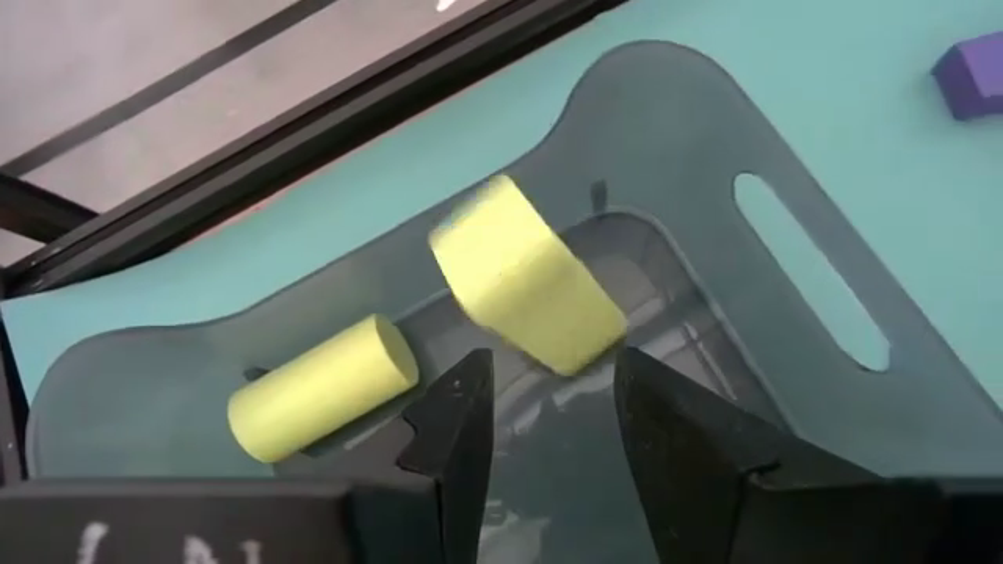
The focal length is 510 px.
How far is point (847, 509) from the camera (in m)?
0.042
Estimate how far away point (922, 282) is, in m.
0.180
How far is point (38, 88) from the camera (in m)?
1.437
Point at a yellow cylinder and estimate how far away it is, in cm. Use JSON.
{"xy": [322, 389], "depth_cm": 17.7}
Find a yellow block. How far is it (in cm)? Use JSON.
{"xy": [525, 298], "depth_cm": 15.5}
